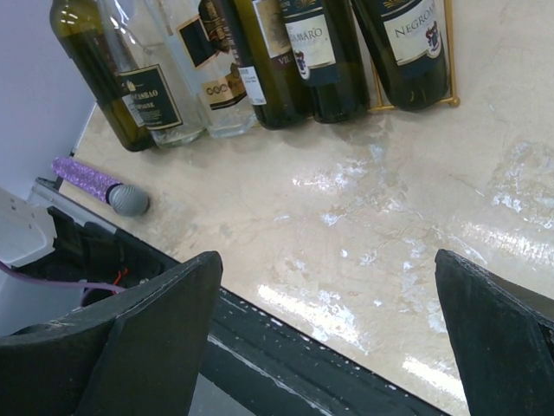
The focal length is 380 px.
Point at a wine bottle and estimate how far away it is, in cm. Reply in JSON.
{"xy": [320, 29], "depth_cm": 38.3}
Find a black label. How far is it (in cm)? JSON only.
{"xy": [144, 80], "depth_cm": 47.5}
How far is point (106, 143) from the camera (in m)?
0.676
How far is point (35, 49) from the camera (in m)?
0.650
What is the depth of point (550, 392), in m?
0.072
